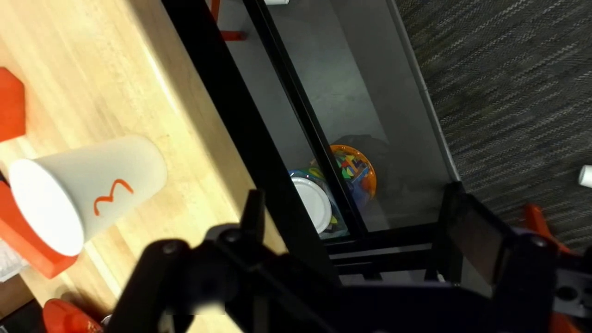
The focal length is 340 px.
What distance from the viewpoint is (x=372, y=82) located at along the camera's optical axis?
1.158 metres

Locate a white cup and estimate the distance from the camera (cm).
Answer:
(115, 180), 25.4 cm

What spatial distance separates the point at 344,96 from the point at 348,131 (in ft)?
0.421

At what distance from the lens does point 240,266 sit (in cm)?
9.9

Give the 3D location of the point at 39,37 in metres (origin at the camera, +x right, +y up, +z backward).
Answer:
(-0.231, 0.116, -0.306)

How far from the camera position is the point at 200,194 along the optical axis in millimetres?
289

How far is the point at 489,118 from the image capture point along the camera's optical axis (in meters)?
1.036

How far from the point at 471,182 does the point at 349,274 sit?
0.508 meters

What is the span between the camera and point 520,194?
1072 millimetres

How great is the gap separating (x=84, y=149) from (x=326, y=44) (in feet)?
3.419

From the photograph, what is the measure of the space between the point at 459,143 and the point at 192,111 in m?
1.030

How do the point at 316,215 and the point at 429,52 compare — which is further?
the point at 316,215

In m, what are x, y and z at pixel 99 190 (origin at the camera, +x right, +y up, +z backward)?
(-0.140, -0.017, -0.242)

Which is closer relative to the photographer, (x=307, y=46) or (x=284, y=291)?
(x=284, y=291)

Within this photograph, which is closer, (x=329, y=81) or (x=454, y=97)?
(x=454, y=97)

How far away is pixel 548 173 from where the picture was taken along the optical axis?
101.5cm

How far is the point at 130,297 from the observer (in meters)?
0.085

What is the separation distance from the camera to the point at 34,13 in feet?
0.968
